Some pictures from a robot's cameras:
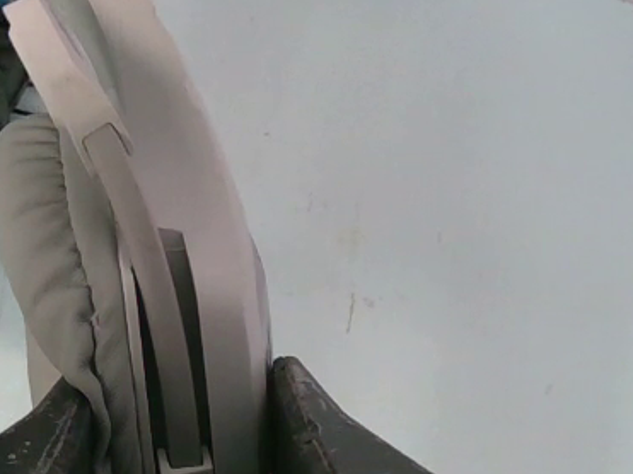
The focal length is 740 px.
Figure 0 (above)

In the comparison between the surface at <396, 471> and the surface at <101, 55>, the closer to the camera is the surface at <396, 471>.
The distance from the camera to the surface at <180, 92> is 0.128 m.
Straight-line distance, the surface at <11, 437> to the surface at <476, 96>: 0.495 m.
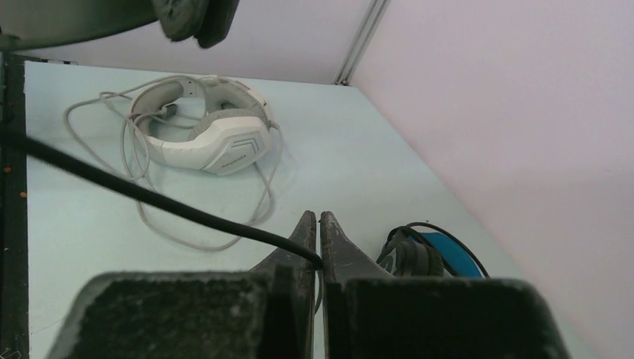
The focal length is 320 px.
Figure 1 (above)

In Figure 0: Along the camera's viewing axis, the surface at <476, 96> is 0.548 m out.
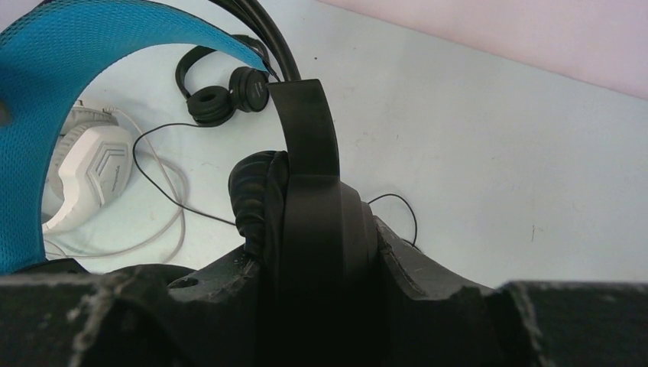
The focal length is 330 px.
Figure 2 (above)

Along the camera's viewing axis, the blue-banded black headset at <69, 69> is 0.148 m out.
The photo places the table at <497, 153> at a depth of 0.521 m.
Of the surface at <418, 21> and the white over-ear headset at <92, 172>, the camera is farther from the surface at <418, 21>.
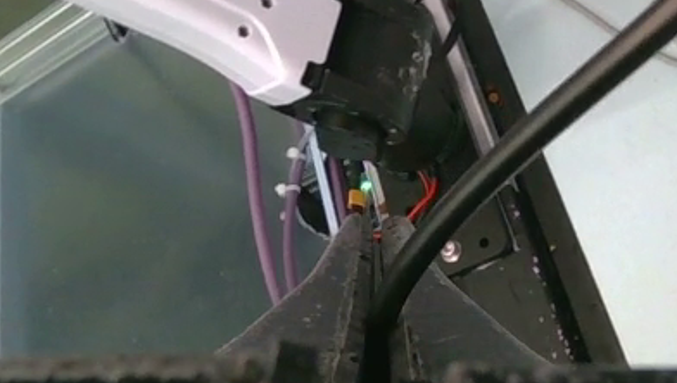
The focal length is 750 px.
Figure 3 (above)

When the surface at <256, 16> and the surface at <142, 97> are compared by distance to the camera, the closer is the surface at <256, 16>.
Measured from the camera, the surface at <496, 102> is 0.499 m away.
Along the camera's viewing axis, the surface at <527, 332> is 0.429 m out.
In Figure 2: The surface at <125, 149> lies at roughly 0.445 m from the camera.
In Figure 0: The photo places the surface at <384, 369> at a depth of 0.454 m.
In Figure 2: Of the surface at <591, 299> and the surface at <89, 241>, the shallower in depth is the surface at <591, 299>.
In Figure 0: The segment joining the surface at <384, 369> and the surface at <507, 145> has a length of 0.191 m.
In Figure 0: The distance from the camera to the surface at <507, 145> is 0.544 m.
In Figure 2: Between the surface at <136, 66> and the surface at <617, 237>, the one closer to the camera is the surface at <617, 237>.
